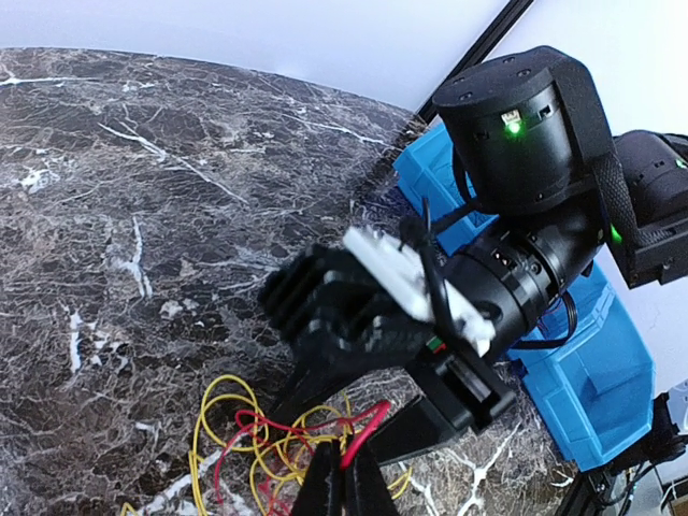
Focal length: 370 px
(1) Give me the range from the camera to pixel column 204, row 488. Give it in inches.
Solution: 6.9 in
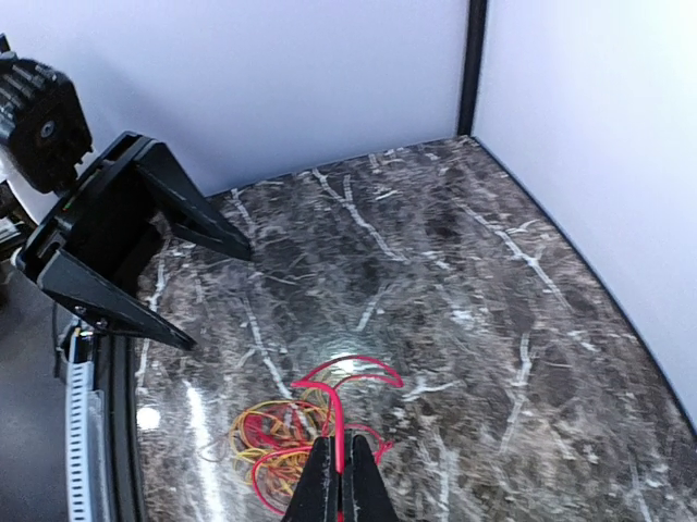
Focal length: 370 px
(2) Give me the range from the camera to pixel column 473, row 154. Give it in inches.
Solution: 28.2 in
